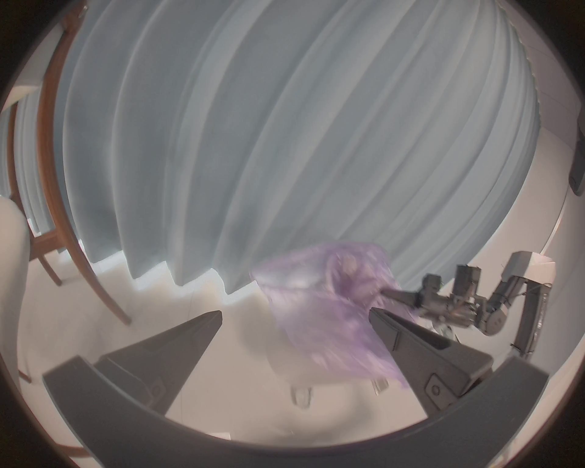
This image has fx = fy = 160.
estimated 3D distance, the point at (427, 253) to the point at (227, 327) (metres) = 1.033
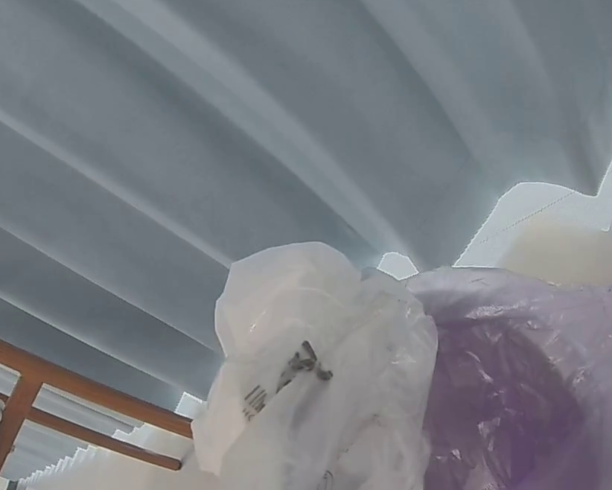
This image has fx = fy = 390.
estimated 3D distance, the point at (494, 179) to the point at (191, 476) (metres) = 0.785
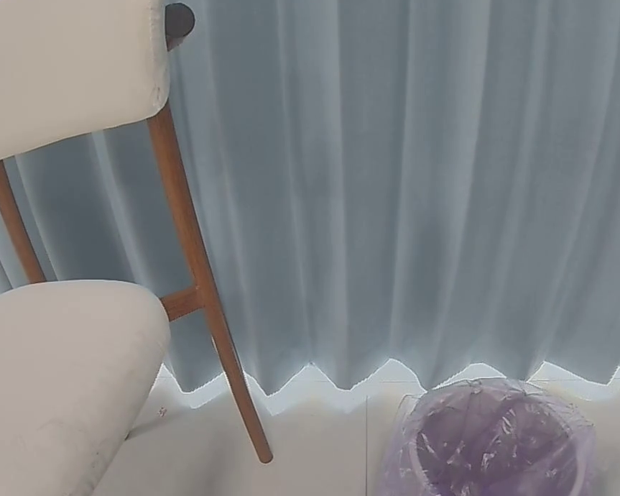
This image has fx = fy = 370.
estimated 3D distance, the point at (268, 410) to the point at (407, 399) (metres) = 0.312
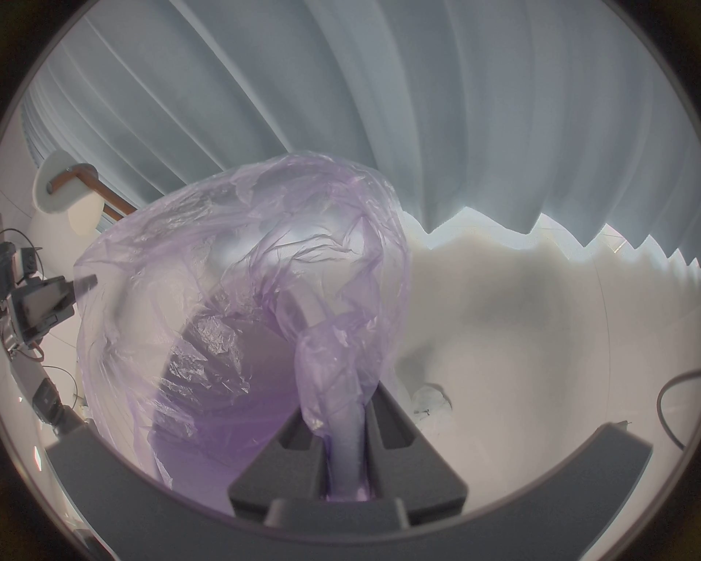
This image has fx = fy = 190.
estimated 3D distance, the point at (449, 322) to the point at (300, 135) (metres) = 0.446
